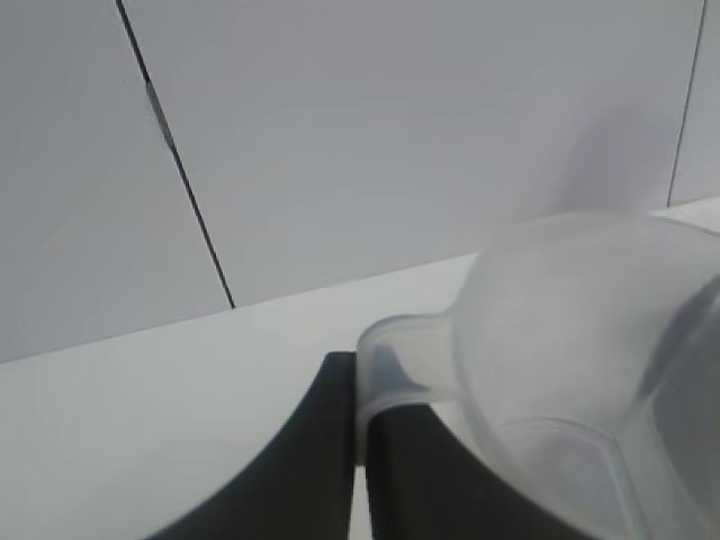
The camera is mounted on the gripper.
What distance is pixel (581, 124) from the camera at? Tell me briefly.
45 centimeters.
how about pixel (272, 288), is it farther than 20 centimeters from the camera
Yes
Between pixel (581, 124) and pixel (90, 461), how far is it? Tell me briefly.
Close to 41 centimeters.
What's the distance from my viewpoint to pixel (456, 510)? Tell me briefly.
About 7 centimeters.
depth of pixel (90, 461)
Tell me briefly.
About 35 centimeters.
